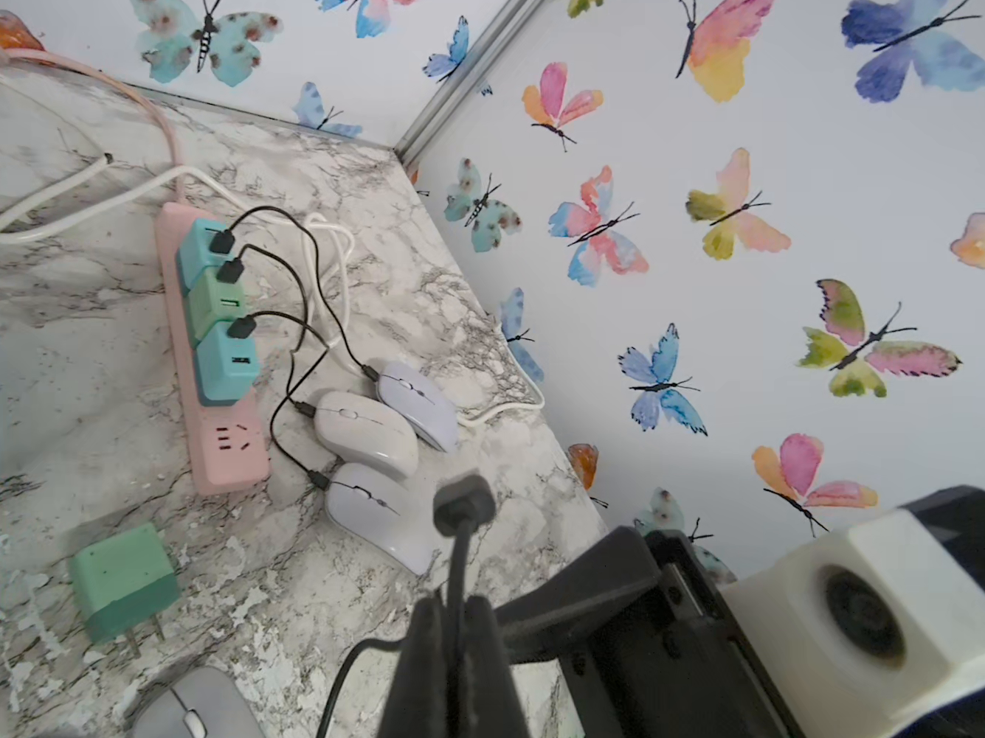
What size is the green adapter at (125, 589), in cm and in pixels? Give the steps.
True size: about 4.6 cm
Edge pixels: (105, 540), (139, 622)
Apparent size = sqrt((139 - 105)^2 + (622 - 540)^2) = 89 px
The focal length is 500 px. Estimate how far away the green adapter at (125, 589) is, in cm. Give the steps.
Distance from the camera = focal length * true size / apparent size = 500 * 4.6 / 89 = 25.8 cm
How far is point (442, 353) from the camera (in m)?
0.621
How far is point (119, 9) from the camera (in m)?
0.447
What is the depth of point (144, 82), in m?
0.514
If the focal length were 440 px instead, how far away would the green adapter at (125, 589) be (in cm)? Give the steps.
Distance from the camera = focal length * true size / apparent size = 440 * 4.6 / 89 = 22.7 cm
